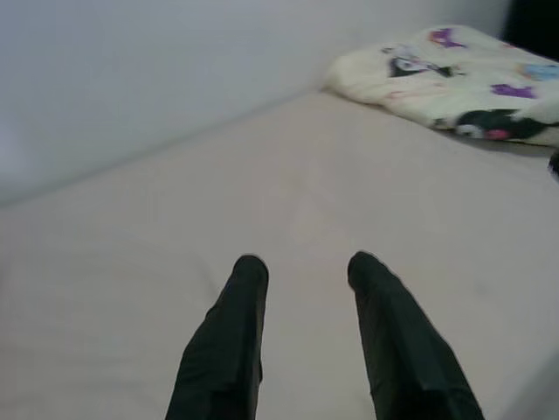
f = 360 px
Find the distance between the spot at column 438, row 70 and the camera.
About 99.3 cm

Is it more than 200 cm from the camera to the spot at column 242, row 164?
Nope

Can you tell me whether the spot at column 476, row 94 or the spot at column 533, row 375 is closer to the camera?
The spot at column 533, row 375

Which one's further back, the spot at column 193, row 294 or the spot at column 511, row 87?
The spot at column 511, row 87

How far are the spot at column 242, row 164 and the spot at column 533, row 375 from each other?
About 62.7 cm

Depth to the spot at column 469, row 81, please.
About 93.0 cm

